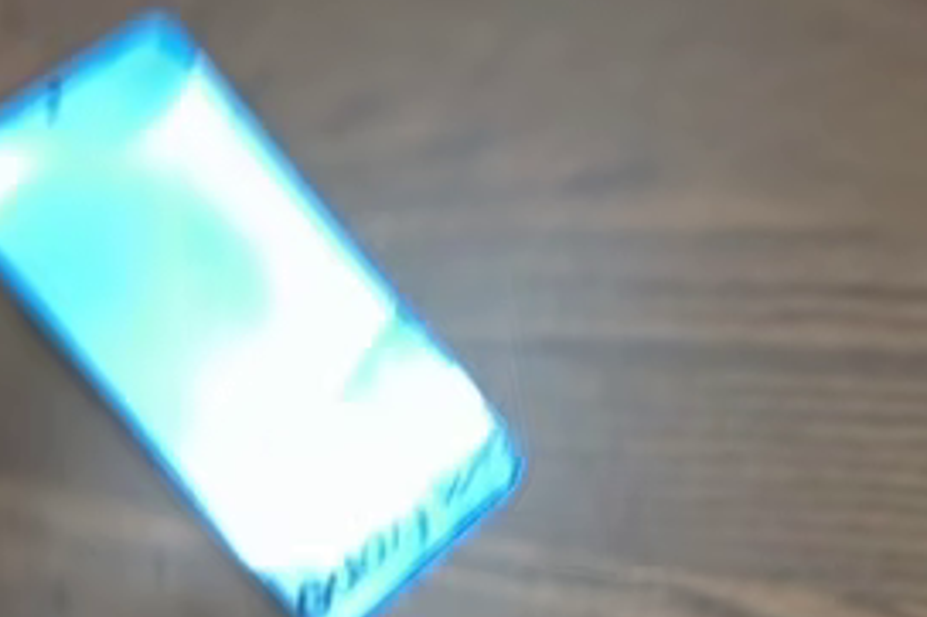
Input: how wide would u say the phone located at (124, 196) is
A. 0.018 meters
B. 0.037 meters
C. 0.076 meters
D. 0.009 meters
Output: C. 0.076 meters
